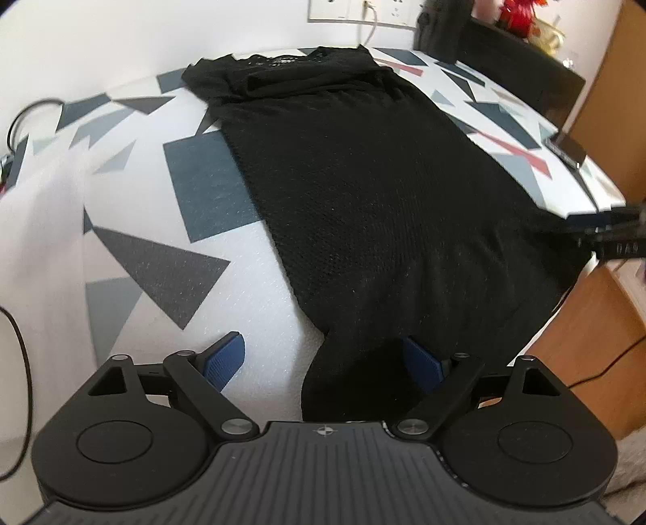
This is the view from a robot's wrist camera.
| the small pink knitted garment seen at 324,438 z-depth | not in view |
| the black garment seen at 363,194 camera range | 23.2 centimetres |
